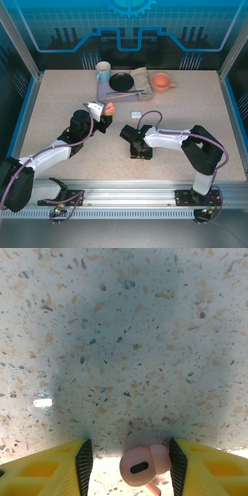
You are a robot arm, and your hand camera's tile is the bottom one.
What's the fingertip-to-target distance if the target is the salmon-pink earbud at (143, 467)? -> roughly 1.1 cm
